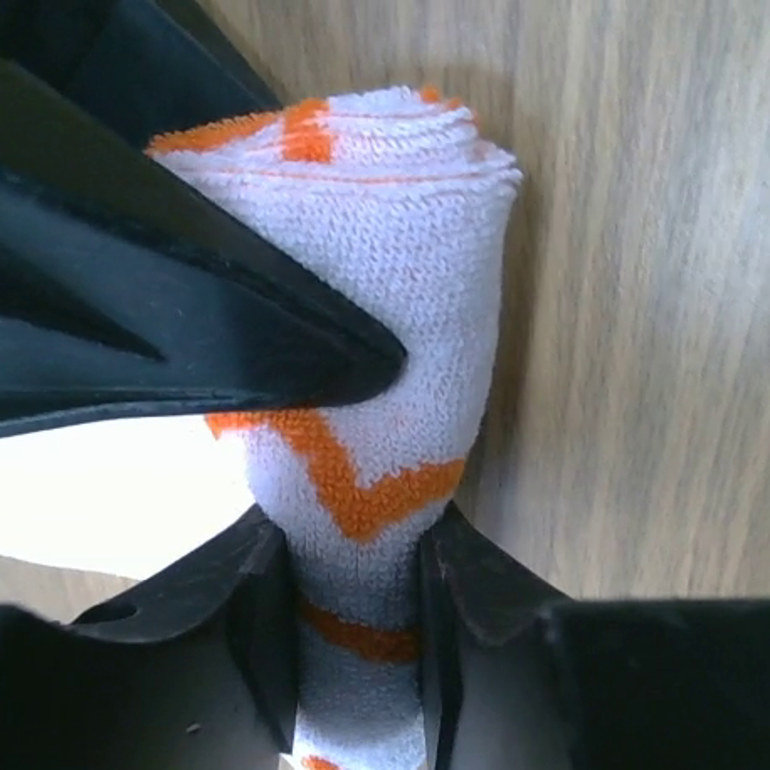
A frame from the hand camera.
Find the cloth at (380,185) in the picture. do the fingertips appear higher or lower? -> Lower.
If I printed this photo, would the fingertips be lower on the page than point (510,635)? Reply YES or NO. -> NO.
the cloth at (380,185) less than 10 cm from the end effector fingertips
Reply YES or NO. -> YES.
